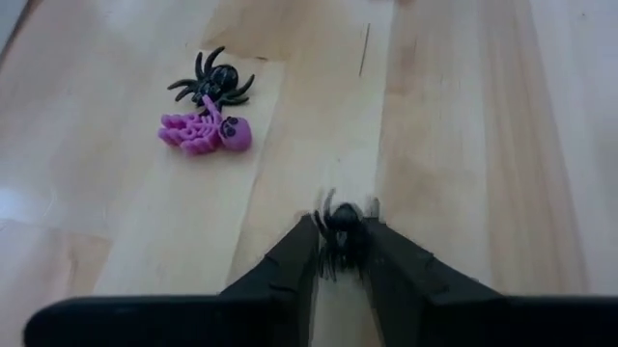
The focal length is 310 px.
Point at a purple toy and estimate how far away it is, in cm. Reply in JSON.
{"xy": [194, 133], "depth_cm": 11.7}
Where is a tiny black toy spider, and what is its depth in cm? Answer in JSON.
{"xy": [215, 83], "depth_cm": 13.2}
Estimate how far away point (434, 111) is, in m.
0.135
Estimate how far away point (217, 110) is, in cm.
12.9
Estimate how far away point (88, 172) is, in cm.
12.0
